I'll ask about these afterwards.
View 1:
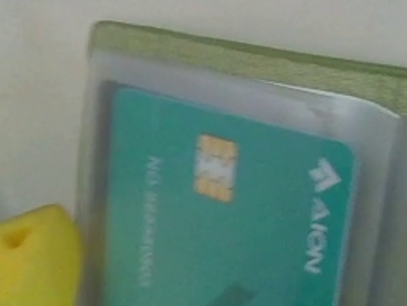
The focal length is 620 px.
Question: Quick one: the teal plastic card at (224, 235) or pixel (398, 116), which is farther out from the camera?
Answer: The teal plastic card at (224, 235).

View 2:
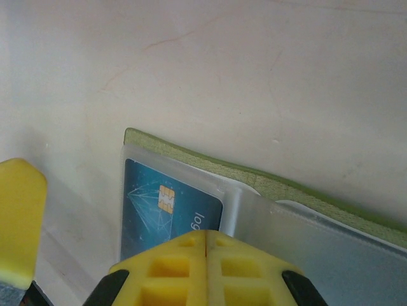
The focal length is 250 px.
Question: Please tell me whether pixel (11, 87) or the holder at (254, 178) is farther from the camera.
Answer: Pixel (11, 87).

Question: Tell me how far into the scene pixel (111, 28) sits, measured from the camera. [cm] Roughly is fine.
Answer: 12 cm.

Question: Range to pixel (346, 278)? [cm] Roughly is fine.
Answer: 8 cm.

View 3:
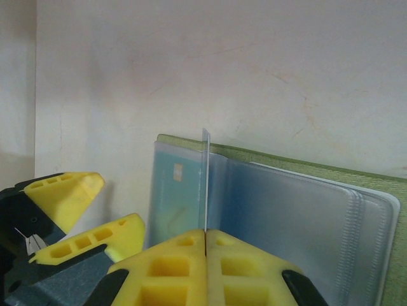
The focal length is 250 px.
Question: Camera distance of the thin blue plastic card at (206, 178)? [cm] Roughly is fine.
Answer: 14 cm.

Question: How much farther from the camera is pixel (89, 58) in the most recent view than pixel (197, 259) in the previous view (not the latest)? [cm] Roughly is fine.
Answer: 23 cm.

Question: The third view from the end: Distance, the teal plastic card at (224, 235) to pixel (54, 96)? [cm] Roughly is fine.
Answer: 6 cm.

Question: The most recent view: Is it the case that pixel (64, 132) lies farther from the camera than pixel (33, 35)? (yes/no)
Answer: No.

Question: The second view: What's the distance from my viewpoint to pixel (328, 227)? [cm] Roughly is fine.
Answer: 8 cm.

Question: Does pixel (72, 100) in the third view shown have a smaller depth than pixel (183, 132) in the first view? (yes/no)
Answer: No.

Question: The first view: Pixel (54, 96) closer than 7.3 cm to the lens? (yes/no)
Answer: No.

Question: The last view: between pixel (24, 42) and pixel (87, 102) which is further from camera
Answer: Pixel (24, 42).

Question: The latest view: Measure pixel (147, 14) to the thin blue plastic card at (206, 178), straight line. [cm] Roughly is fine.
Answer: 15 cm.

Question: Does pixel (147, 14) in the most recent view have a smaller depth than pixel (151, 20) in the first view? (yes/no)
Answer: No.

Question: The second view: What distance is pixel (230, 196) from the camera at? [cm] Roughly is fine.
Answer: 9 cm.

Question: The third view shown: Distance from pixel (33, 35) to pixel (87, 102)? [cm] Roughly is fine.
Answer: 39 cm.

